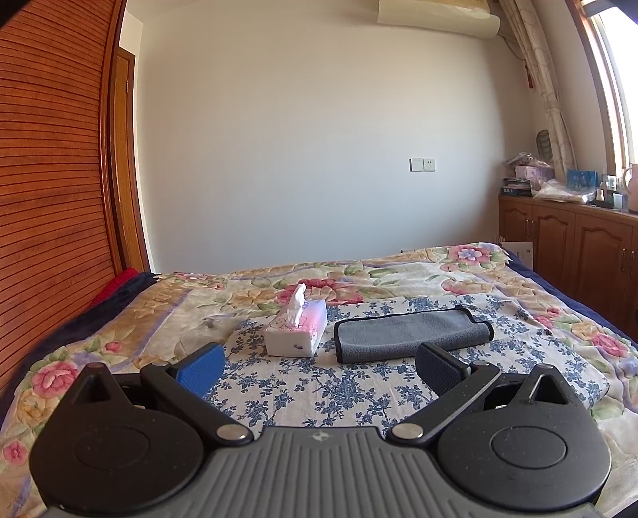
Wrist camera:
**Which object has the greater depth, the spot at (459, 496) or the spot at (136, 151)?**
My answer is the spot at (136, 151).

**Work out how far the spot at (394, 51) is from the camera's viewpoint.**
It's about 1.52 m away.

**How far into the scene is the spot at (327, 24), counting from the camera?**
Approximately 1.45 m.

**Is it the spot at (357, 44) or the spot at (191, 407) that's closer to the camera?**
The spot at (191, 407) is nearer the lens.

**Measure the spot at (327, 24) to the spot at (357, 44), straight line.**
Around 0.26 m, point to point.

